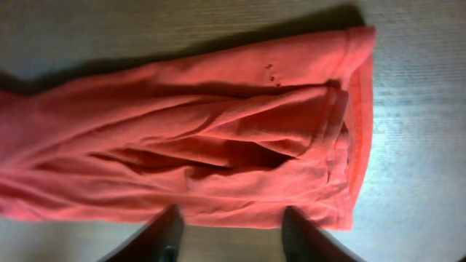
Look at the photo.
Along the approach axis only, how far from the fingertips to the red fabric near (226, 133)?
[1] 136 mm [2] 83 mm
[2] 83 mm

Sideways move to line up with the red fabric, please. Roughly is fine.
4 mm left

